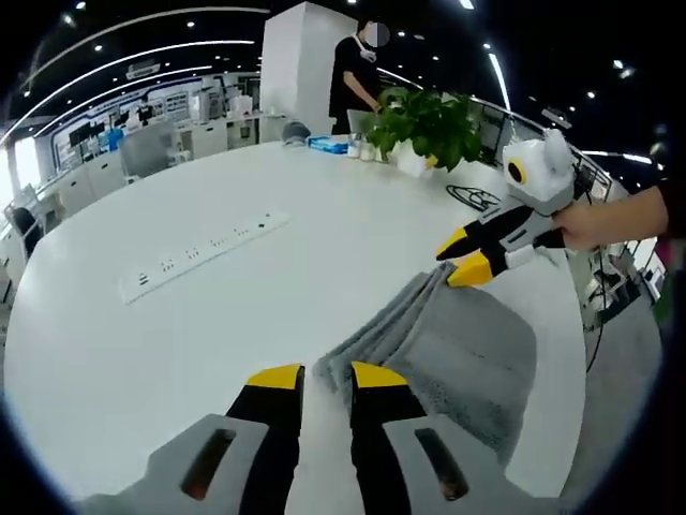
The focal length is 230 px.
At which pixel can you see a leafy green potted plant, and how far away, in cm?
(429, 123), 49.2 cm

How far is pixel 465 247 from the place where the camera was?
232mm

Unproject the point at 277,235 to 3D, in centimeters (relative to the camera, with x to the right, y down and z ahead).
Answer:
(-8.8, -3.9, 32.8)

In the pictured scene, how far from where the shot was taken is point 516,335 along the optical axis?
0.18m

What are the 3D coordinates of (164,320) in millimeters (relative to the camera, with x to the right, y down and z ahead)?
(-189, 64, 192)

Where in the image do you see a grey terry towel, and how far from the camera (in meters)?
(450,343), 0.169 meters

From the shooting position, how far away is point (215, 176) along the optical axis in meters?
0.52

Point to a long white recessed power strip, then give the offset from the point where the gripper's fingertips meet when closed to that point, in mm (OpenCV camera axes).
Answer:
(202, 254), offset (-186, -60, 156)

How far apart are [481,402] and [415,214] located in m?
0.38

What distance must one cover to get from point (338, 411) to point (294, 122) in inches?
39.84

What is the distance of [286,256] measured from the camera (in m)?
0.29

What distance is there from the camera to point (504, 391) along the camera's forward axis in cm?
12.5

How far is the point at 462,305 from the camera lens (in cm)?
20.5

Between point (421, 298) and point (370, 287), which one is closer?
point (421, 298)

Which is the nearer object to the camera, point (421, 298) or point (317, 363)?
point (317, 363)

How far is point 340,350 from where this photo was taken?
180 millimetres

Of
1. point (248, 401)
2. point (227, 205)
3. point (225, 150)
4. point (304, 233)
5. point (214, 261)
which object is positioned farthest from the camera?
point (225, 150)

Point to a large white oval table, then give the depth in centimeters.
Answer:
(214, 354), 17.7 centimeters

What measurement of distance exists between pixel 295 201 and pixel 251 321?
0.27m

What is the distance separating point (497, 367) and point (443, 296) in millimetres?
94

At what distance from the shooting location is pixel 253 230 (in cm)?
33.5
